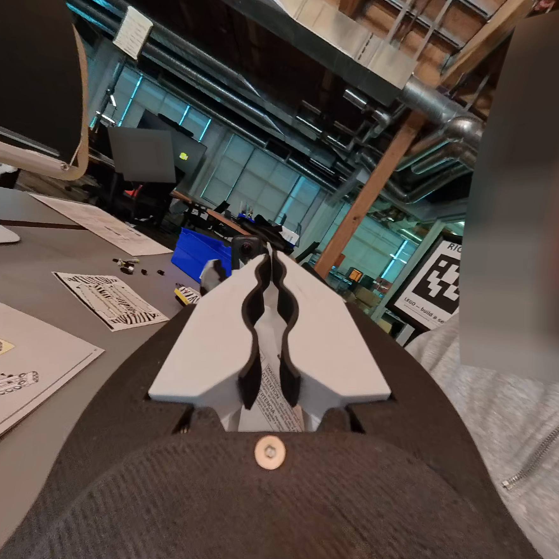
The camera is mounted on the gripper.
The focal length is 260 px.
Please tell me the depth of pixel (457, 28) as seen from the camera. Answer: 245.8 cm
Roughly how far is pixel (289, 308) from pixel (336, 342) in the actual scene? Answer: 2.7 cm
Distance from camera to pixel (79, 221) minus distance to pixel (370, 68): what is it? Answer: -170.9 cm
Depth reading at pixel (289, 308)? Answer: 10.1 cm
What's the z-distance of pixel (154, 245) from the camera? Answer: 76.6 cm
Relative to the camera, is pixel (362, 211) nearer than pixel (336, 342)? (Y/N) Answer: N
